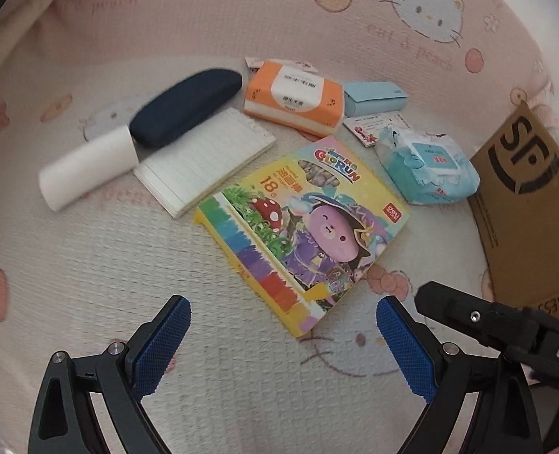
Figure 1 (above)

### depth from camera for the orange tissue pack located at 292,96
Close to 225 mm.

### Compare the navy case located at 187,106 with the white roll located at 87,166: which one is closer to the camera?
The white roll sits closer.

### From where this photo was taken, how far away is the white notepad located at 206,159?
Depth: 211 mm.

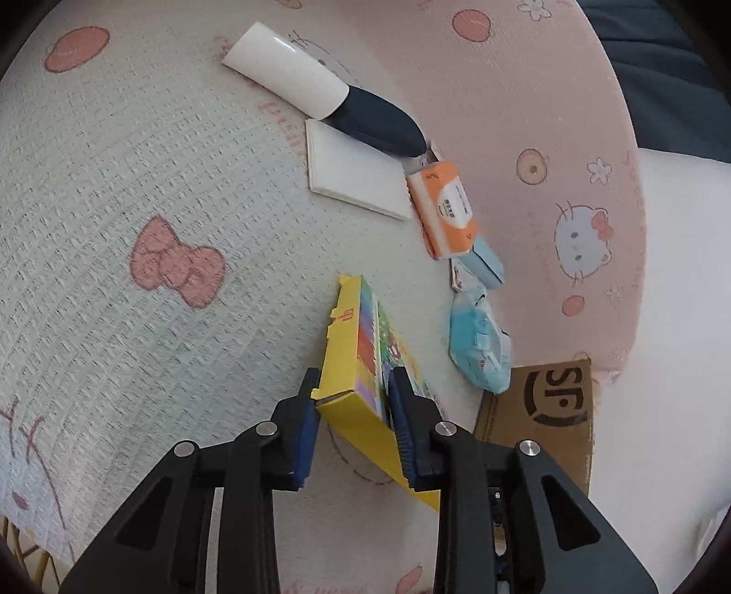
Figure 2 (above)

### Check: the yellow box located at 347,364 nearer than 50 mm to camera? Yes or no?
No.

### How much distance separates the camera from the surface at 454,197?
289 mm, roughly.

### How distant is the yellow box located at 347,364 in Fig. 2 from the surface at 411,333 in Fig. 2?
Roughly 177 mm.

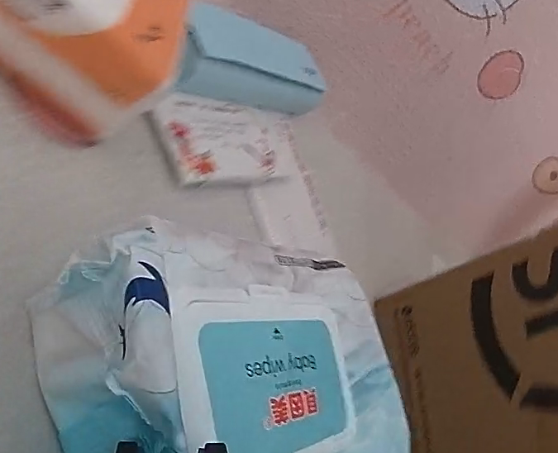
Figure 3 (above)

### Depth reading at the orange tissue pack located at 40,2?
Depth: 139 mm.

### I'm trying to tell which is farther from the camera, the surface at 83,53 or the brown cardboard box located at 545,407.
The farther one is the brown cardboard box located at 545,407.

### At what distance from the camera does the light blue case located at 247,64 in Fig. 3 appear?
That's 273 mm.

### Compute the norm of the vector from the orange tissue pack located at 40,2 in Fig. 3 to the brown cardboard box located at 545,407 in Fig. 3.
Straight line: 323 mm.

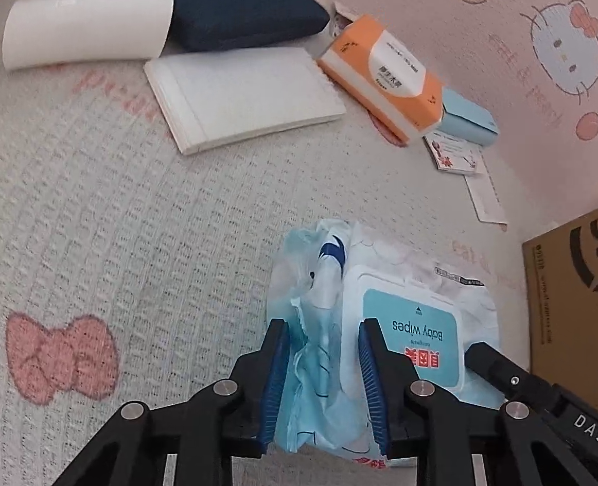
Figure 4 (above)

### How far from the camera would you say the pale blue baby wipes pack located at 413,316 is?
The pale blue baby wipes pack located at 413,316 sits about 147 mm away.

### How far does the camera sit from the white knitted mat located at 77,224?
The white knitted mat located at 77,224 sits about 115 mm away.

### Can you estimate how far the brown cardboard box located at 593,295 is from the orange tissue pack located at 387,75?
About 326 mm.

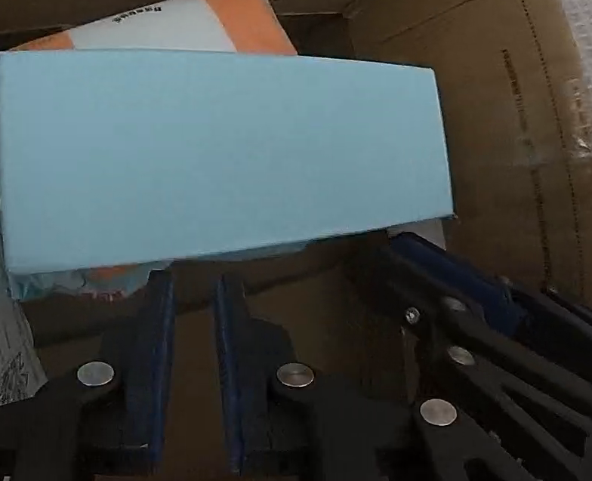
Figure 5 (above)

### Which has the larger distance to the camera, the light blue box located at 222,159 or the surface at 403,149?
The surface at 403,149 is the farther one.

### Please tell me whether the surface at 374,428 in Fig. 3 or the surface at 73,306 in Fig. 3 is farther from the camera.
The farther one is the surface at 374,428 in Fig. 3.

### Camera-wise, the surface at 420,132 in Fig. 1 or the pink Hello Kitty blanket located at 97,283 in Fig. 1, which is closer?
The pink Hello Kitty blanket located at 97,283 in Fig. 1 is in front.

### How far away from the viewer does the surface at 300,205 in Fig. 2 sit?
The surface at 300,205 in Fig. 2 sits about 184 mm away.

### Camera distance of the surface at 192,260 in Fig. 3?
Close to 151 mm.

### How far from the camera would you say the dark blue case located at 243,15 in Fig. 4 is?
Its depth is about 172 mm.

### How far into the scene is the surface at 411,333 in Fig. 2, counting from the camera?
The surface at 411,333 in Fig. 2 sits about 274 mm away.

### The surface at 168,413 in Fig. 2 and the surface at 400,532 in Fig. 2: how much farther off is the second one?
Approximately 117 mm.

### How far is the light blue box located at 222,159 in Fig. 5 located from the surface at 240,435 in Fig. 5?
Around 77 mm, point to point.

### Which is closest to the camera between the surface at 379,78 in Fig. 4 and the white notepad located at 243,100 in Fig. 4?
The white notepad located at 243,100 in Fig. 4, by the look of it.

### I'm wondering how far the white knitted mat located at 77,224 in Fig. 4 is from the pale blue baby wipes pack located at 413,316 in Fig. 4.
Just about 164 mm.

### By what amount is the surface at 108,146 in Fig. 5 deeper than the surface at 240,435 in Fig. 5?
37 mm.

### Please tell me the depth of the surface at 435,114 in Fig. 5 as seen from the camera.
Roughly 169 mm.

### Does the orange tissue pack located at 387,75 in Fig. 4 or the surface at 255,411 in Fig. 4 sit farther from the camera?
I think the orange tissue pack located at 387,75 in Fig. 4.

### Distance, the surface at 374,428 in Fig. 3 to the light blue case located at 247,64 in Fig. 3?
Roughly 196 mm in a straight line.

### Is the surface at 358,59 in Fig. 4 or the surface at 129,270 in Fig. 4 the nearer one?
The surface at 129,270 in Fig. 4.

